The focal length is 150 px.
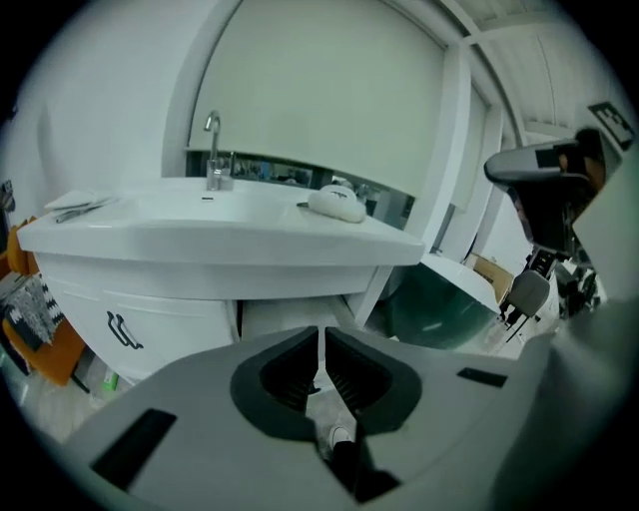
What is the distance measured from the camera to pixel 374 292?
0.34m

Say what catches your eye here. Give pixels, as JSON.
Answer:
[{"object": "white sink", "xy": [221, 215]}]

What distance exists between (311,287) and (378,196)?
1458 millimetres

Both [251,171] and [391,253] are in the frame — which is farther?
[251,171]

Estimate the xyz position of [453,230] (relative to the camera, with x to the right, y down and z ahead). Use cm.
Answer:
(172.4, -30.4, 157.6)

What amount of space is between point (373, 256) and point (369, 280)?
0.11 metres

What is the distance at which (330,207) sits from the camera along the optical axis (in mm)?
406

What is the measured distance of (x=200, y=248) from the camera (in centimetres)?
13.5

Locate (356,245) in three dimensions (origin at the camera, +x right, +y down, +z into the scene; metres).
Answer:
(0.048, -0.011, 0.198)

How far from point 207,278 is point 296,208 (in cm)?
33.4

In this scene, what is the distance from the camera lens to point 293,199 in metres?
0.54

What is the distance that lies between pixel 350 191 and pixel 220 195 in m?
0.43

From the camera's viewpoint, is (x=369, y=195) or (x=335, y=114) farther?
(x=369, y=195)

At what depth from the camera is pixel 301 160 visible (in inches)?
27.56

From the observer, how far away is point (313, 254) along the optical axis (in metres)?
0.18

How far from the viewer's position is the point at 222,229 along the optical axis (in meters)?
0.14

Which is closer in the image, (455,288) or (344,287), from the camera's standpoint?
(344,287)

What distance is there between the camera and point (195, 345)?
241 mm
